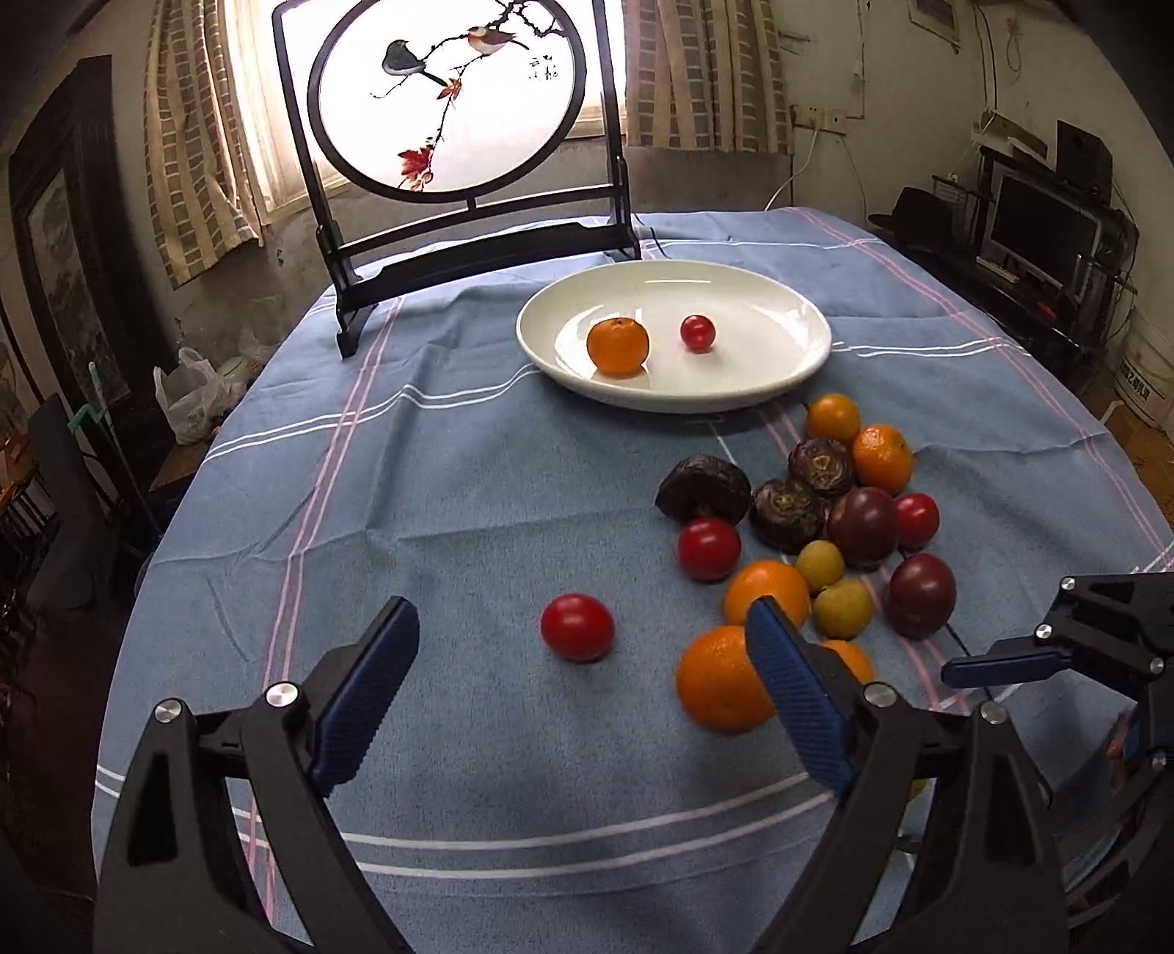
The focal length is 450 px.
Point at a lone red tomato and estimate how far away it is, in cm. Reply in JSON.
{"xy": [578, 626], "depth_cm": 17.8}
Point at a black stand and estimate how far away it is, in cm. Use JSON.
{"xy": [448, 103], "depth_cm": 33.4}
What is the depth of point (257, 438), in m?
0.334
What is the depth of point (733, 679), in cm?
14.1
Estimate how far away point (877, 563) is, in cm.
18.9
